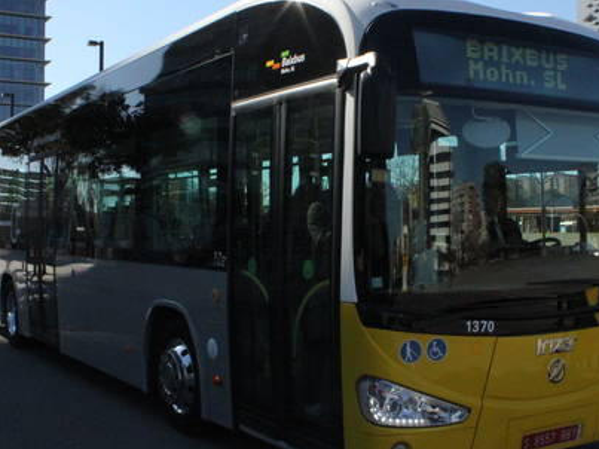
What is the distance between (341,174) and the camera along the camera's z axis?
422cm

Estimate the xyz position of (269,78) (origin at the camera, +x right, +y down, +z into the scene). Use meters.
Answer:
(-0.18, -0.87, 4.94)

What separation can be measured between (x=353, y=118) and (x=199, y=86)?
189cm

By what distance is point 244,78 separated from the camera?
17.1 ft

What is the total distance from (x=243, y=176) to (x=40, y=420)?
296 centimetres

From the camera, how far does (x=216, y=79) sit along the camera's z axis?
5558mm

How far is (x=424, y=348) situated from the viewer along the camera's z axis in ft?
13.3

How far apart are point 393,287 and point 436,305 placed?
235 millimetres

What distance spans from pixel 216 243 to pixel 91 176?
2.60m

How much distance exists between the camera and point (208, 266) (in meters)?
5.47

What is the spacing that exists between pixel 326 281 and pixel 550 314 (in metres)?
1.20

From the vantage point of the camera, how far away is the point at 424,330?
405 centimetres

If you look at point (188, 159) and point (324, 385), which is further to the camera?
point (188, 159)

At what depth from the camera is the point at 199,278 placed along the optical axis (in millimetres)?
5594

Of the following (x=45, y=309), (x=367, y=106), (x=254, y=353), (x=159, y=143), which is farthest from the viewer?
(x=45, y=309)

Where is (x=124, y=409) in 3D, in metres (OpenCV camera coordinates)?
(-1.49, 1.57, 7.00)

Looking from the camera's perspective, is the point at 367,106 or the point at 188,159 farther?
the point at 188,159

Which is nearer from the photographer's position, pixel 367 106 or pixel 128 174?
pixel 367 106

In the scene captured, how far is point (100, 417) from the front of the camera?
6.74 meters

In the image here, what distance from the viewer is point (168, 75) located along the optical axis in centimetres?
627

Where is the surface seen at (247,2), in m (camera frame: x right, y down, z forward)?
(-0.33, -1.43, 5.36)

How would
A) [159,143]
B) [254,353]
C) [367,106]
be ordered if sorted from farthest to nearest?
[159,143] > [254,353] > [367,106]

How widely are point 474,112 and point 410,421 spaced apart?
1.63 metres
